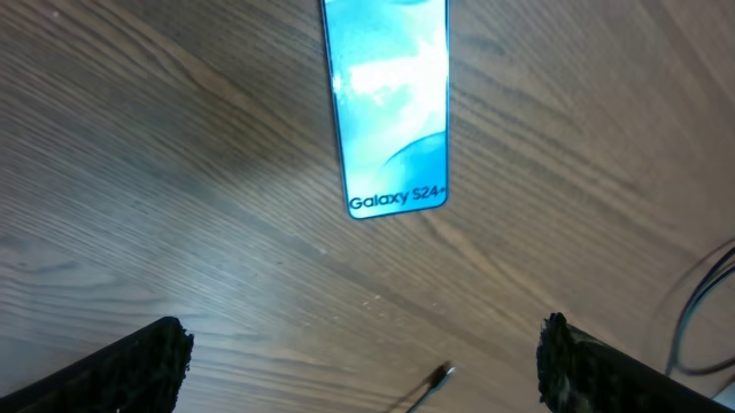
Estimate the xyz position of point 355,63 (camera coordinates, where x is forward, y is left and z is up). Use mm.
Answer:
(225, 8, 87)

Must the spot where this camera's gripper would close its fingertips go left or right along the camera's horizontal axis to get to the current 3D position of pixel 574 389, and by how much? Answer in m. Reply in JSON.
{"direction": "right", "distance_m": 0.047}

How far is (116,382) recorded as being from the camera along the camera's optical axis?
0.07 m

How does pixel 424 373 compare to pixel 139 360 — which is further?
pixel 424 373

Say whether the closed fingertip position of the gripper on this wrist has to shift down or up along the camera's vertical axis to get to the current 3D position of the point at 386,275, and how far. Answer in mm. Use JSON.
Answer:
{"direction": "down", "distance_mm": 22}

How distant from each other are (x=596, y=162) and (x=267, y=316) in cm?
29.2

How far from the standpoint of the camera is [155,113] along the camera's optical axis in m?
0.22

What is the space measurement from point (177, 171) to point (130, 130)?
1.38 inches

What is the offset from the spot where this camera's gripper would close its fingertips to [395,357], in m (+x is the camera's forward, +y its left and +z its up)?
(0.247, -0.026, -0.105)

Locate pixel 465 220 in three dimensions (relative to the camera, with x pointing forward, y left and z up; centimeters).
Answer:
(29.6, -7.7, -1.1)

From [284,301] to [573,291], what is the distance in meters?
0.27

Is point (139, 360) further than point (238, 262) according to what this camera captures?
No

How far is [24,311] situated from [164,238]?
11.3 cm

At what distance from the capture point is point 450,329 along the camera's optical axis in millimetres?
341

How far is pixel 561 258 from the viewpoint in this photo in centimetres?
33.2

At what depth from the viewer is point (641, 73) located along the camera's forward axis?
0.27 metres

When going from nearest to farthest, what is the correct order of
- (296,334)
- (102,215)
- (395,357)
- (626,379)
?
(626,379) → (102,215) → (296,334) → (395,357)

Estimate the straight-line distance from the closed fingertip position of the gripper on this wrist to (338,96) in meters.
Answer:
0.17

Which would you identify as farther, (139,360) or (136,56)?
(136,56)

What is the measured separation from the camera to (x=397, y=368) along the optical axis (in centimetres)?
34.9

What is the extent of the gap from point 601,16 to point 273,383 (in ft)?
1.25

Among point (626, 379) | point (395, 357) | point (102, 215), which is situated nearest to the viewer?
point (626, 379)

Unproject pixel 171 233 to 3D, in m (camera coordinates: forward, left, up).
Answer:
(0.255, 0.135, -0.018)

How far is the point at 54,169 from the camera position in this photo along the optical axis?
0.738 ft

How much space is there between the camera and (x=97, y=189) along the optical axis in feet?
0.77

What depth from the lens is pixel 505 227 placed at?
1.006 feet

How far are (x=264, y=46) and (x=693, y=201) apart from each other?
0.39 meters
